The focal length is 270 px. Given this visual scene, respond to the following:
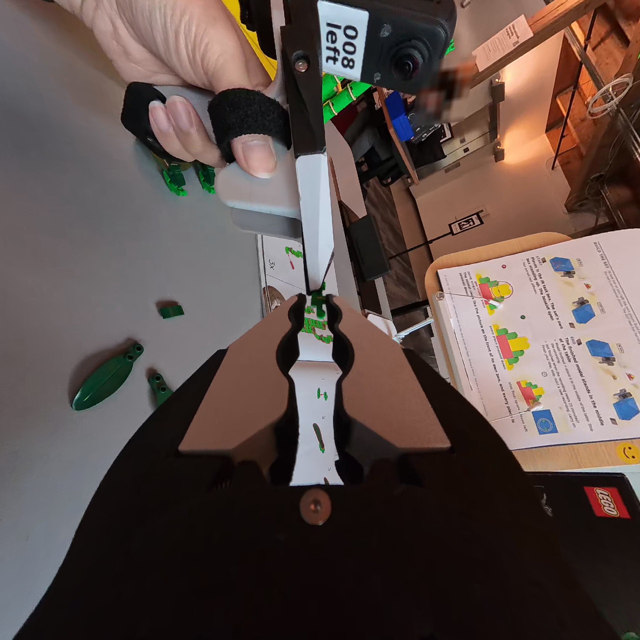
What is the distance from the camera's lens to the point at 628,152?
4.121 meters

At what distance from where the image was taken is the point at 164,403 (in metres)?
0.075

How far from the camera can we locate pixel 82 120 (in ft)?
0.624

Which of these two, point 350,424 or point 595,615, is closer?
point 595,615

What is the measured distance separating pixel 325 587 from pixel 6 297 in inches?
7.61

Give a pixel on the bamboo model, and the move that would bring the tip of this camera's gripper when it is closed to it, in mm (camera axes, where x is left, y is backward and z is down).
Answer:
(339, 93), offset (-25, -164, -254)

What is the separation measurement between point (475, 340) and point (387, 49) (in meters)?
0.377

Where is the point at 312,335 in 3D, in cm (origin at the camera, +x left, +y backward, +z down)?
(0.9, -33.9, 1.9)

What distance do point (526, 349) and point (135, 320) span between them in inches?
19.16

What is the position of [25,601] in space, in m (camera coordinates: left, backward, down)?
(0.127, -0.116, 0.121)

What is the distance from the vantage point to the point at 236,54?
0.433ft

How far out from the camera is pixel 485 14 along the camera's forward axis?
4577 millimetres

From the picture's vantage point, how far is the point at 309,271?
0.140 metres

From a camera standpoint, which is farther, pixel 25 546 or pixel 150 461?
pixel 25 546

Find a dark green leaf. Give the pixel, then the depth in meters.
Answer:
(104, 377), 0.156 meters

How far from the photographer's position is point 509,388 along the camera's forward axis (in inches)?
15.45

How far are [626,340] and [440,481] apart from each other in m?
0.504

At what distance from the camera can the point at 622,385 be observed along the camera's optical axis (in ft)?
1.179

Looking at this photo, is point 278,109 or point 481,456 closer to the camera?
point 481,456
